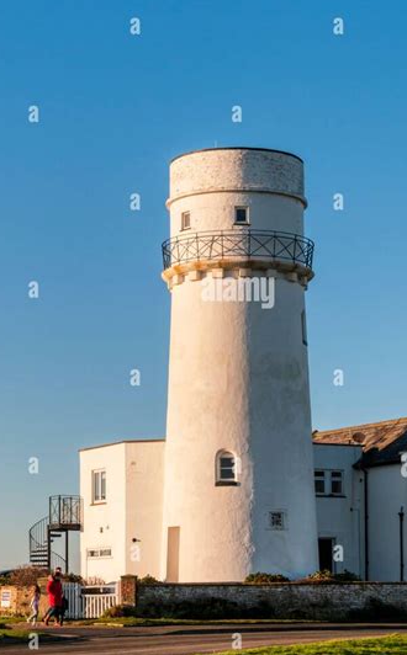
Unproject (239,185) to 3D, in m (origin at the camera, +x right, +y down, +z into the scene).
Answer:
(1.21, -4.72, 47.75)

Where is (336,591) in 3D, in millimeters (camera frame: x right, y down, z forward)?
(4041, 8063, 43916)

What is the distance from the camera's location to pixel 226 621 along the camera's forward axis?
1636 inches

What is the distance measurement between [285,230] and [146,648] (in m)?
20.8

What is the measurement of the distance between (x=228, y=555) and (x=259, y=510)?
1767 mm

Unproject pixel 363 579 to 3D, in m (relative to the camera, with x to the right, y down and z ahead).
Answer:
(5.94, 9.39, 53.60)

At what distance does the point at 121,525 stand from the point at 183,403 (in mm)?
5793

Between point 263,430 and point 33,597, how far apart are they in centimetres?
969

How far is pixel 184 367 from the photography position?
48.1 meters

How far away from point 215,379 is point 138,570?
7973 millimetres

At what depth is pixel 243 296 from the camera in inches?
1878

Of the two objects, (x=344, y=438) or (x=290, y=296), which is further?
(x=344, y=438)

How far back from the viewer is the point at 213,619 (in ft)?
138

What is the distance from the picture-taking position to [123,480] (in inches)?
2008

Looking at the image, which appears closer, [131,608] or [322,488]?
[131,608]

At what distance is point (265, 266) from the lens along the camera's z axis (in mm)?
47676

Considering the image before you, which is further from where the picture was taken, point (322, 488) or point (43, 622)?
point (322, 488)

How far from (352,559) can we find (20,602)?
14419mm

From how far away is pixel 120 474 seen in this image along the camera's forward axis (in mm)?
51293

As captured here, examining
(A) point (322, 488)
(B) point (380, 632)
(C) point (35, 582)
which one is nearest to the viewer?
(B) point (380, 632)

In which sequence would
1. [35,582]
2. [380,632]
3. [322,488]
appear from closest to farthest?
[380,632]
[35,582]
[322,488]

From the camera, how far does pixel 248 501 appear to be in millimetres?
46657

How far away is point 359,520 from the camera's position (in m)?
54.1
